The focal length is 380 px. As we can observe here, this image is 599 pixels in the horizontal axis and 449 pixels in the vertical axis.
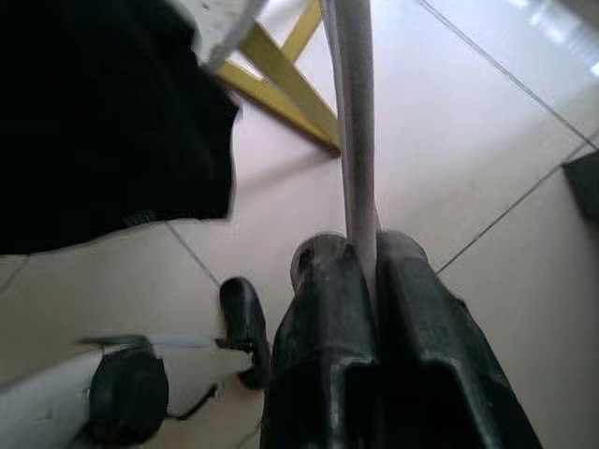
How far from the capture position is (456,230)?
0.656 meters

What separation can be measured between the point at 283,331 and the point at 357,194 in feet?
0.097

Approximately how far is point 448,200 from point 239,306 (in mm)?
400

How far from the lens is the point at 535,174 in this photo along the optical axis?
65.1 centimetres

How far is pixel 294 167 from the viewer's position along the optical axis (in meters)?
0.640

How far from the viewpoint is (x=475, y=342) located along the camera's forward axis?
0.061 m

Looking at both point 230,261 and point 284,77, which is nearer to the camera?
point 284,77

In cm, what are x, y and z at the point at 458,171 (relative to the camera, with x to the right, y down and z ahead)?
(27.4, -8.2, 65.6)

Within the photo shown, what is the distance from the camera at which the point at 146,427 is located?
1.038 feet

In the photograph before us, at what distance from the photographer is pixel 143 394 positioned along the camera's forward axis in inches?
12.60

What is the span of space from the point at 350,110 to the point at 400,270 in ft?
0.104

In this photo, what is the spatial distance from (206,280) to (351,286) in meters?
0.641

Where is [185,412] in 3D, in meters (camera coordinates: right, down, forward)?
(-0.122, 0.205, 0.397)

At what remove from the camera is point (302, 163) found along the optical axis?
25.14 inches

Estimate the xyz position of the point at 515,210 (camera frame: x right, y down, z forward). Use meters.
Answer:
(0.371, -0.015, 0.652)

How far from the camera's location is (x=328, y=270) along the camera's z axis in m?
0.069

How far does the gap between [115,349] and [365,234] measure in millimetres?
312

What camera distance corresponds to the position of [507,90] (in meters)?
0.660

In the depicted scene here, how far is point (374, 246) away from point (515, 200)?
26.60 inches

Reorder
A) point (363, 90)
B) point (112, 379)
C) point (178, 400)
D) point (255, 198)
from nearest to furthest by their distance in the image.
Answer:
point (363, 90) → point (112, 379) → point (178, 400) → point (255, 198)

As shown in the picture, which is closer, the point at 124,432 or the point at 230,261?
the point at 124,432

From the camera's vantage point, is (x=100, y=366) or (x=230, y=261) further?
(x=230, y=261)

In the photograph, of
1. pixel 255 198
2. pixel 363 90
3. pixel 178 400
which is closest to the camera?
pixel 363 90
